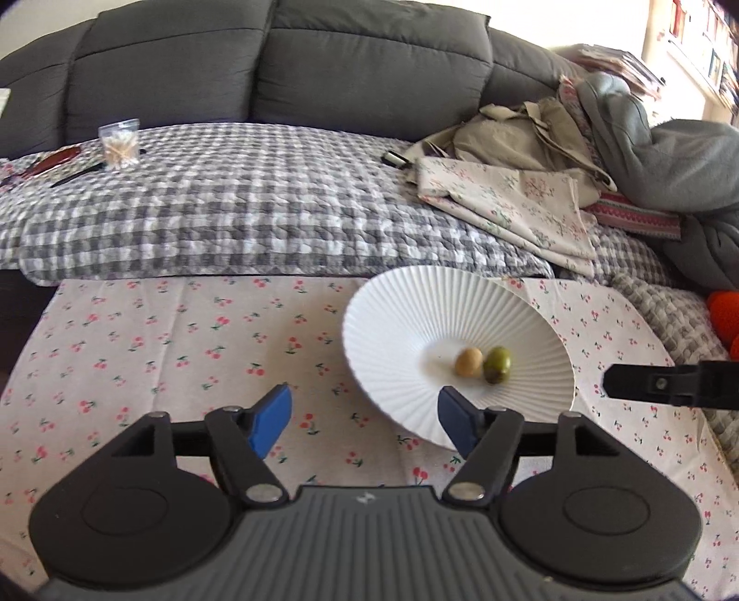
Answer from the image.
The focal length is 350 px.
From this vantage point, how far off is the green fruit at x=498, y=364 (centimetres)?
28.2 cm
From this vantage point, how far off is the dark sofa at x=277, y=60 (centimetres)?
65.0 cm
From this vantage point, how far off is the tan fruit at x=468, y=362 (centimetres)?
29.4 cm
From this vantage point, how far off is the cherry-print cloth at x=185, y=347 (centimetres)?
27.8 cm
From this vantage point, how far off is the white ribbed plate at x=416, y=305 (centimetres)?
33.1 cm
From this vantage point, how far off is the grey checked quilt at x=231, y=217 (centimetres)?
35.6 cm
